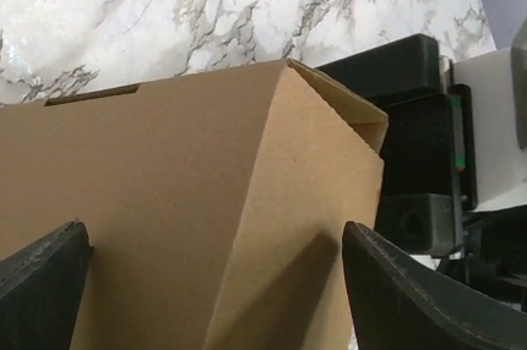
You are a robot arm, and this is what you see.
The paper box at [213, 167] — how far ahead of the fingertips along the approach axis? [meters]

0.007 m.

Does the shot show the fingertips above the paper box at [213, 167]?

No.

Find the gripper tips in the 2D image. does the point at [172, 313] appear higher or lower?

Lower.

